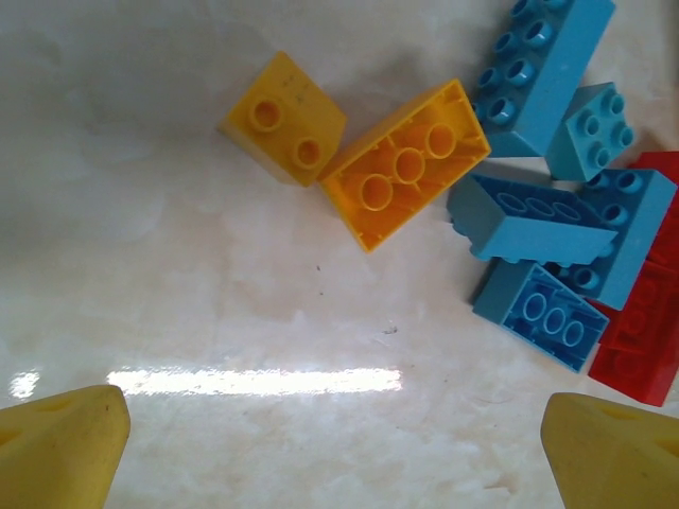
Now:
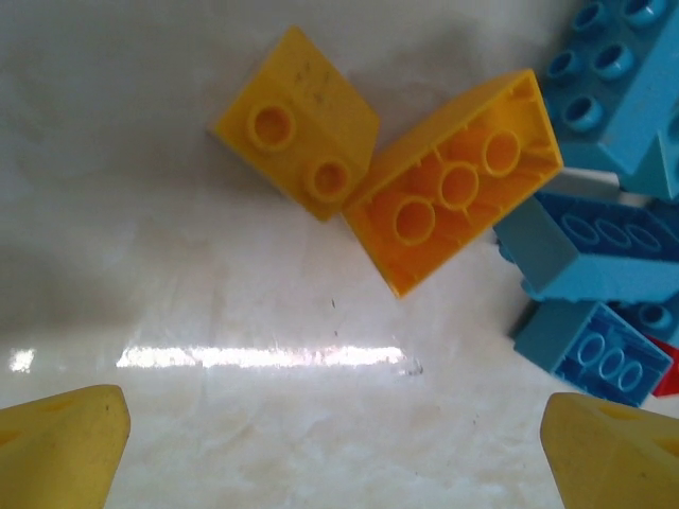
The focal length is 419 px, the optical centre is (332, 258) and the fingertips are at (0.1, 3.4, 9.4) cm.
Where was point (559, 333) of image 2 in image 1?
[506, 292]
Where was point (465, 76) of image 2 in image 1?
[414, 89]
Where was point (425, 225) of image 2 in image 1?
[385, 196]
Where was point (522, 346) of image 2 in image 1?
[478, 308]
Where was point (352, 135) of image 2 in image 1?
[325, 124]
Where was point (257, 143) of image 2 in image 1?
[255, 126]
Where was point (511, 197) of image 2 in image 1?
[452, 176]
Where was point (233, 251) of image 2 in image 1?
[239, 222]
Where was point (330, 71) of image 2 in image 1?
[308, 82]
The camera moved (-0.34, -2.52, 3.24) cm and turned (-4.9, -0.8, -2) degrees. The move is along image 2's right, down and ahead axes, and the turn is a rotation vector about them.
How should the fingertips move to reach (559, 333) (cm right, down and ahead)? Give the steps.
Same point in image 1: (506, 292)
Lens distortion: small
With the camera's turn undone = (506, 292) rotated by (4.9, 0.8, 2) degrees = (512, 262)
Parallax in y = 262 - 333 = -71 px
Pixels from centre = 262 - 258 = 4 px
Depth = (focal length * move down - pixels from centre * move ahead) / parallax = (419 * (-2.52) - 4 * 3.24) / (-71) = (-1055.88 - 12.96) / (-71) = -1068.84 / (-71) = 15.1 cm
Right of the camera ~ 8.3 cm
Down from the camera ~ 2.8 cm
From the fingertips = (right, down, depth) - fingertips = (8.3, 2.8, 15.1) - (0.1, 3.4, 9.4) = (8.2, -0.6, 5.7) cm
Between the fingers? no
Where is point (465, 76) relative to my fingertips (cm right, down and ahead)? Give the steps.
Same point in image 1: (414, 89)
Lens distortion: small
With the camera's turn undone = (414, 89) rotated by (4.9, 0.8, 2) degrees = (430, 48)
Parallax in x = 430 - 465 = -35 px
Pixels from centre = 430 - 332 = 98 px
Depth = (focal length * move right - pixels from centre * move ahead) / parallax = (419 * (-0.34) - 98 * 3.24) / (-35) = (-142.46 - 317.52) / (-35) = -459.98 / (-35) = 13.1 cm
Right of the camera = (x - centre x) * depth / focal length = (465 - 332) * 13.1 / 419 = 4.2 cm
Down from the camera = (y - centre y) * depth / focal length = (76 - 258) * 13.1 / 419 = -5.7 cm
From the fingertips = (right, down, depth) - fingertips = (4.2, -5.7, 13.1) - (0.1, 3.4, 9.4) = (4.1, -9.1, 3.7) cm
Between the fingers? no
